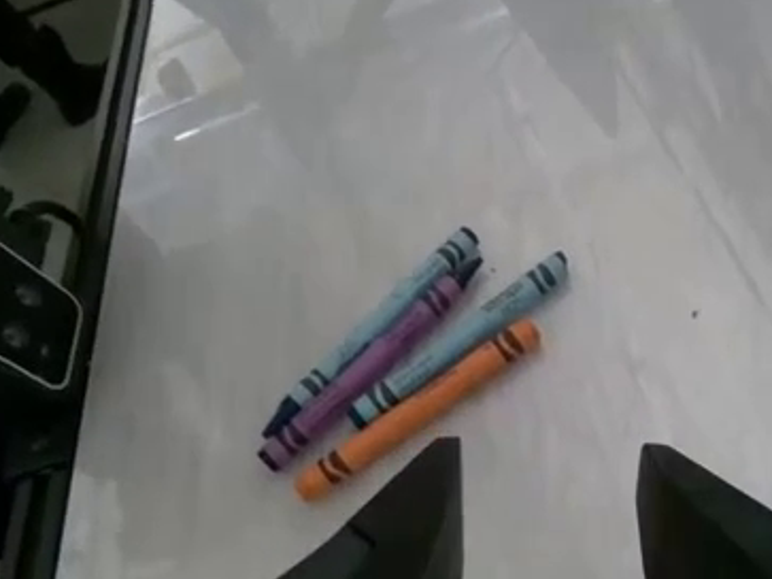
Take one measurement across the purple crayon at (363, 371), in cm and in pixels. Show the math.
Physical span ≈ 9.2 cm
Edges: (266, 464), (479, 262)
Span in the image = sqrt((479 - 266)^2 + (464 - 262)^2) = 294 px
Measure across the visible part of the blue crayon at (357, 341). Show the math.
Physical span ≈ 8.7 cm
Edges: (271, 419), (475, 235)
Span in the image = sqrt((475 - 271)^2 + (419 - 235)^2) = 275 px
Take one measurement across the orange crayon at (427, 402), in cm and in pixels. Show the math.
Physical span ≈ 8.2 cm
Edges: (301, 492), (534, 328)
Span in the image = sqrt((534 - 301)^2 + (492 - 328)^2) = 285 px
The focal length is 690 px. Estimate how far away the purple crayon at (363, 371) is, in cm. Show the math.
Distance = focal length * physical span / span in the image = 690 * 9.2 / 294 = 21.6 cm
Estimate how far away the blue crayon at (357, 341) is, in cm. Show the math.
Distance = focal length * physical span / span in the image = 690 * 8.7 / 275 = 21.8 cm
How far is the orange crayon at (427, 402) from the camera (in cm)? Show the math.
Distance = focal length * physical span / span in the image = 690 * 8.2 / 285 = 19.9 cm
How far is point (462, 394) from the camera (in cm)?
20.3
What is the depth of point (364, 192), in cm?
26.6
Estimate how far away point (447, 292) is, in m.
0.221
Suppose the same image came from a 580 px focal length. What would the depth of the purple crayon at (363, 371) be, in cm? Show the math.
Distance = focal length * physical span / span in the image = 580 * 9.2 / 294 = 18.1 cm
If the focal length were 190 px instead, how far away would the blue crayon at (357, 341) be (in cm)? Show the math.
Distance = focal length * physical span / span in the image = 190 * 8.7 / 275 = 6.0 cm
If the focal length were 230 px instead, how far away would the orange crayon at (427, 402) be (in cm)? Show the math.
Distance = focal length * physical span / span in the image = 230 * 8.2 / 285 = 6.6 cm
